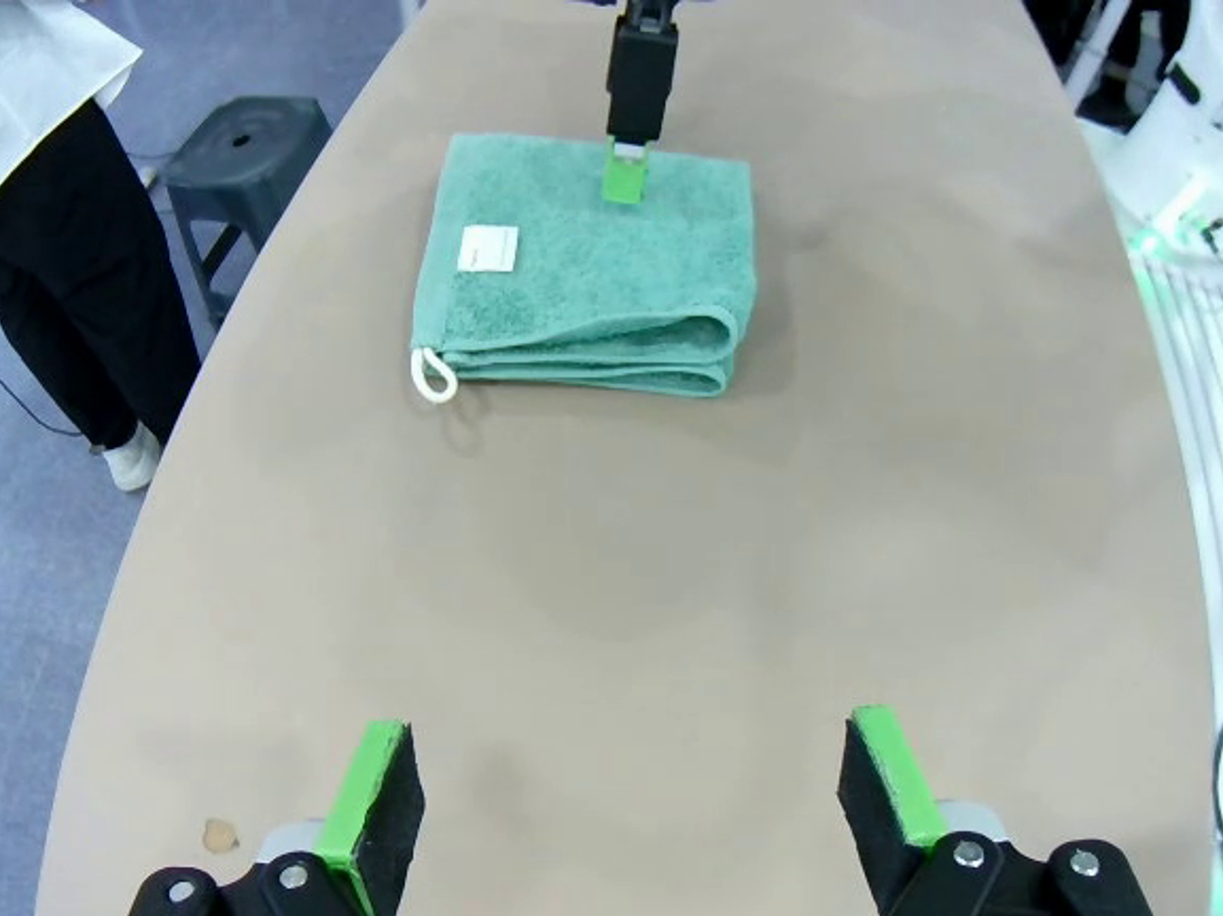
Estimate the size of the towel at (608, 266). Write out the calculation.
True size: about 18.3 cm
Edges: (426, 253), (754, 277)
Apparent size = sqrt((754 - 426)^2 + (277 - 253)^2) = 329 px
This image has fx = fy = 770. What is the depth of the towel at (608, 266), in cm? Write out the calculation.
Depth = focal length * true size / apparent size = 770 * 18.3 / 329 = 42.8 cm
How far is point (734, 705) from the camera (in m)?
0.33
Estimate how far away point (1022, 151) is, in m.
0.52
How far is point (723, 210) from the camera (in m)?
0.43
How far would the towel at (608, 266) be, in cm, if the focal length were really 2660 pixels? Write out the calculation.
Depth = focal length * true size / apparent size = 2660 * 18.3 / 329 = 148.0 cm
